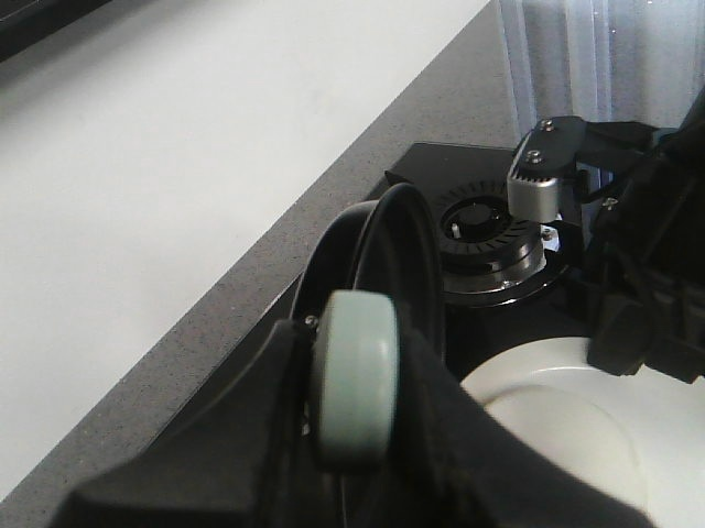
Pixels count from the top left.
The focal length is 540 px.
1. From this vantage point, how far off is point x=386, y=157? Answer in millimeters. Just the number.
746
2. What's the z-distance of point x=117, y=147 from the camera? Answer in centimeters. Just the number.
50.8
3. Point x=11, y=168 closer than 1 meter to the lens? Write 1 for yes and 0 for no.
1
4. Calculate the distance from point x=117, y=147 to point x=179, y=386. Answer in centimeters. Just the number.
23.6
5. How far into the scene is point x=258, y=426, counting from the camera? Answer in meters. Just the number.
0.075
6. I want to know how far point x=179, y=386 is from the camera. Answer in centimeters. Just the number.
53.3
